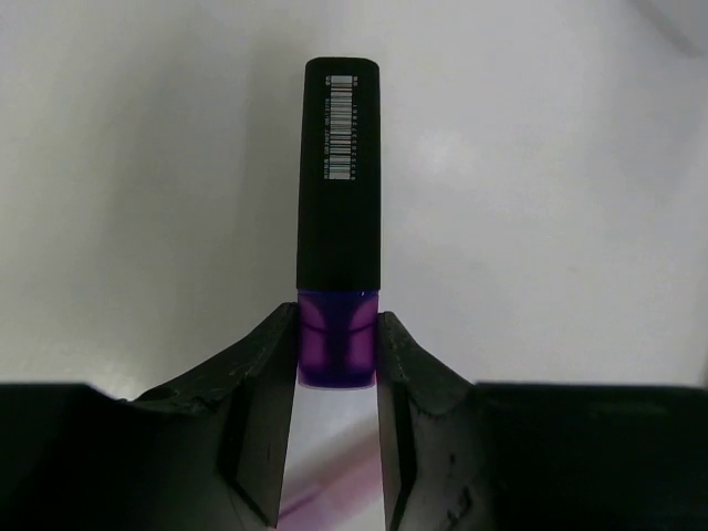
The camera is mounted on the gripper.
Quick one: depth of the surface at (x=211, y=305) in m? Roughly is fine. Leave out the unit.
0.16
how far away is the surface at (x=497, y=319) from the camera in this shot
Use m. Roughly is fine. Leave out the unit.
0.21
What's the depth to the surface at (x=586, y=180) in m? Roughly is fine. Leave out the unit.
0.22
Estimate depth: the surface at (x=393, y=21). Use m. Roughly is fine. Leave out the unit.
0.17
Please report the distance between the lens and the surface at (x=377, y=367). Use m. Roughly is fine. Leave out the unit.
0.09
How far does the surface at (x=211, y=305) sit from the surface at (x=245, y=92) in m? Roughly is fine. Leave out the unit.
0.08
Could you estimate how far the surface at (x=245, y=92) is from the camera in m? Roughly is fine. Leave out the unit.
0.16
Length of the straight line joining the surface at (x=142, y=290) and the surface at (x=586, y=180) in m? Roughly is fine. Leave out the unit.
0.21
